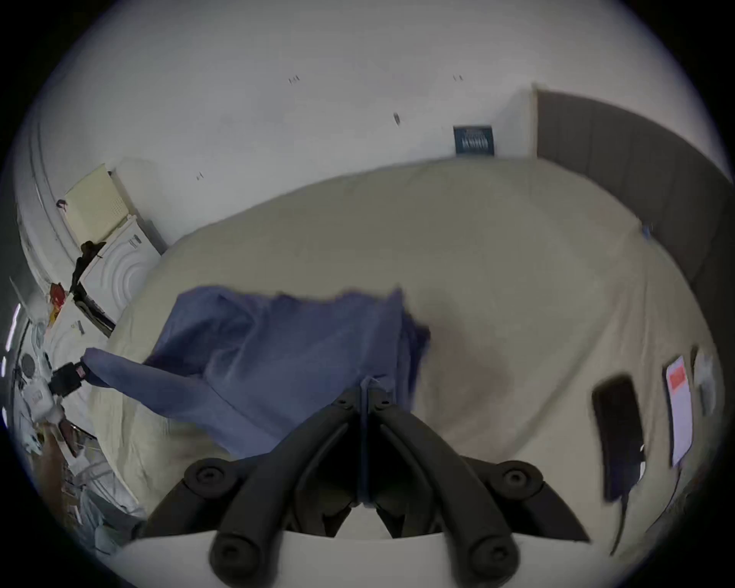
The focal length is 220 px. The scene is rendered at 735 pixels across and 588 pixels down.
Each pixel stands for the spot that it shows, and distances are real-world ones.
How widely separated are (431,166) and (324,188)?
0.382 m

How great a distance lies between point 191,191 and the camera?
81.8 cm

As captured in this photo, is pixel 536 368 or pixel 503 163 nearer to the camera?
pixel 536 368

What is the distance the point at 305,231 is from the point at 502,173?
1.903 ft

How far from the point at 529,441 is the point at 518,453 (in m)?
0.015

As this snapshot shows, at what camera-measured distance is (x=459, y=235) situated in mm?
343

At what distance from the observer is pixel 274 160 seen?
0.759 m

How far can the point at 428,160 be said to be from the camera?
68.5 centimetres

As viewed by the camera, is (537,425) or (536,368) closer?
(537,425)

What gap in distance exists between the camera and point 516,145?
63.9 cm

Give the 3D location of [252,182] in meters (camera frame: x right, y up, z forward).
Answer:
(-0.530, 0.518, 0.822)

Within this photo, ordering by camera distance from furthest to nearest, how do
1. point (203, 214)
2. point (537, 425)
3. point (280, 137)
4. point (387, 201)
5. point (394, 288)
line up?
point (203, 214) > point (280, 137) > point (387, 201) > point (394, 288) > point (537, 425)

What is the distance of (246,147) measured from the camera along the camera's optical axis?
0.701m

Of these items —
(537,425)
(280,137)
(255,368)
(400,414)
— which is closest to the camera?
(400,414)

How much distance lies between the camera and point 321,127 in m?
0.669

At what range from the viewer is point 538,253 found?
0.269m

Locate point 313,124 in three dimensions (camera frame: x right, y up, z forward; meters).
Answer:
(-0.210, 0.661, 0.659)

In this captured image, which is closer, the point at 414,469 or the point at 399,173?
the point at 414,469

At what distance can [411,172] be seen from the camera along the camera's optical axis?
0.614 metres

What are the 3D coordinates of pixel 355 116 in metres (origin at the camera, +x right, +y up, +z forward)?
(-0.048, 0.674, 0.639)

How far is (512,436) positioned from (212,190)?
52.20 inches

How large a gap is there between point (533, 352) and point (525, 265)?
0.141 metres

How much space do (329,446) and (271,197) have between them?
1.057 metres
